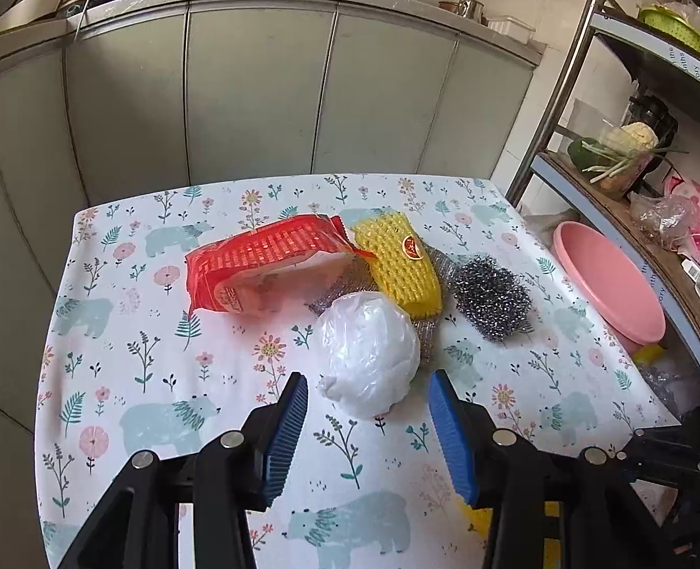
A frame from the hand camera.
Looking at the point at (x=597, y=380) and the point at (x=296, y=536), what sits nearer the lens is the point at (x=296, y=536).
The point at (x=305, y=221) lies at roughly 0.193 m from the camera.
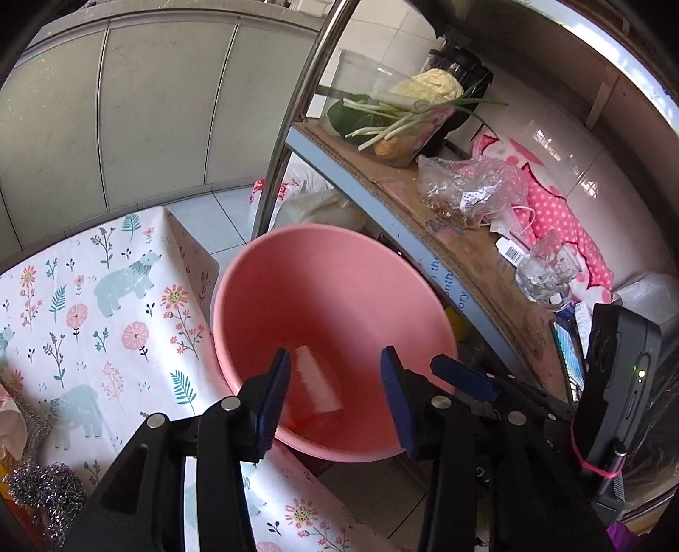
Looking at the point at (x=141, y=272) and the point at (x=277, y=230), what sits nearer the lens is the point at (x=141, y=272).
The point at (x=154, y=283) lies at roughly 0.161 m from the camera.
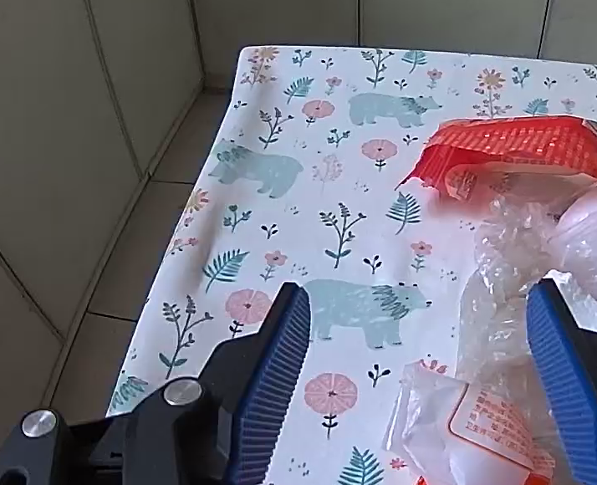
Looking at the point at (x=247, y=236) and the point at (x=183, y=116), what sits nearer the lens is the point at (x=247, y=236).
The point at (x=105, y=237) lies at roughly 0.832 m from the camera.
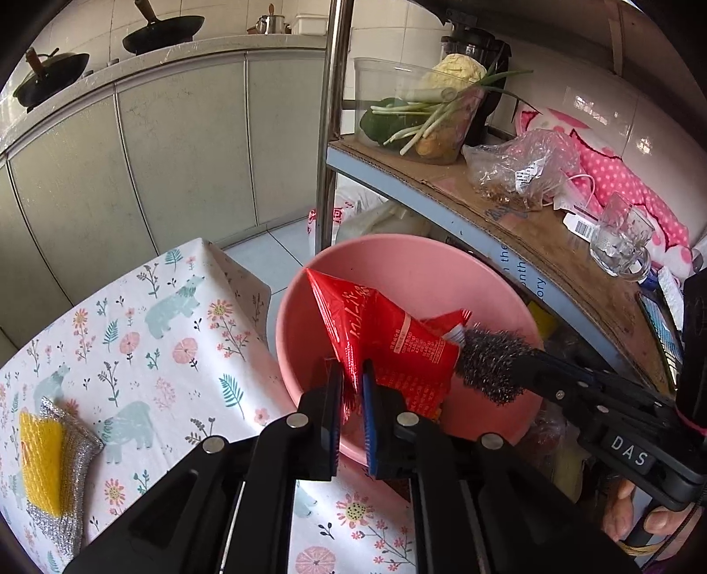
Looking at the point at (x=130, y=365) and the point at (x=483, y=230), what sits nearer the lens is the point at (x=130, y=365).
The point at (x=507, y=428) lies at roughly 0.155 m from the camera.
